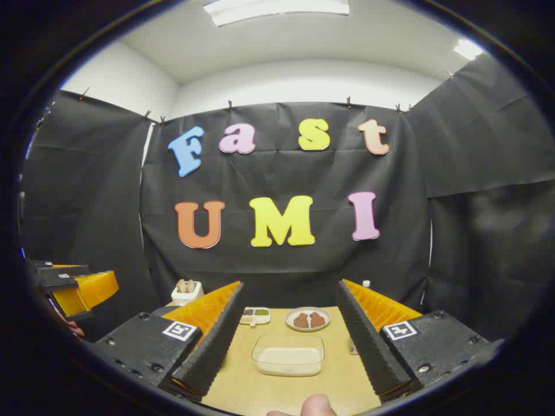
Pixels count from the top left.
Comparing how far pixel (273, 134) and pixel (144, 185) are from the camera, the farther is pixel (273, 134).
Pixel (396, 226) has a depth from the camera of 973 mm.
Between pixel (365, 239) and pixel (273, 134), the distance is 933 mm.
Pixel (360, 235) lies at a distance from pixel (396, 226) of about 258 mm.
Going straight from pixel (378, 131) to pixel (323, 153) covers 490 mm.
